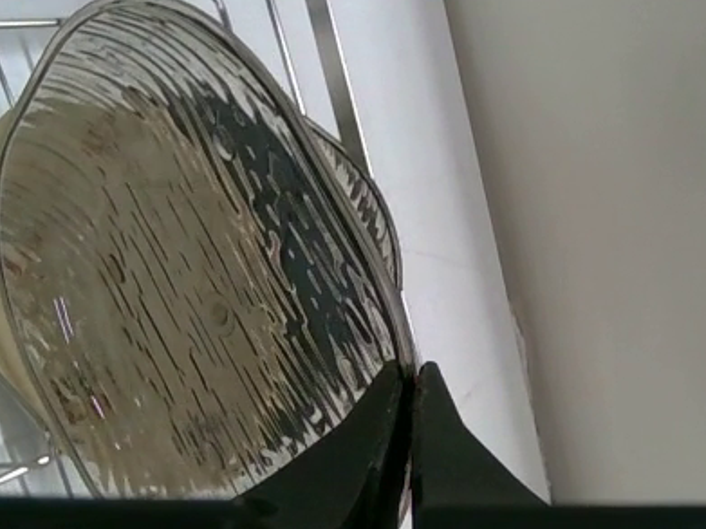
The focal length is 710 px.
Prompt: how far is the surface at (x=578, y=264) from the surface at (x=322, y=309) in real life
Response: Approximately 36.9 centimeters.

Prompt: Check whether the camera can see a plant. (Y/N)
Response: N.

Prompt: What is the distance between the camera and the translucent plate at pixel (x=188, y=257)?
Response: Approximately 18.3 centimeters.

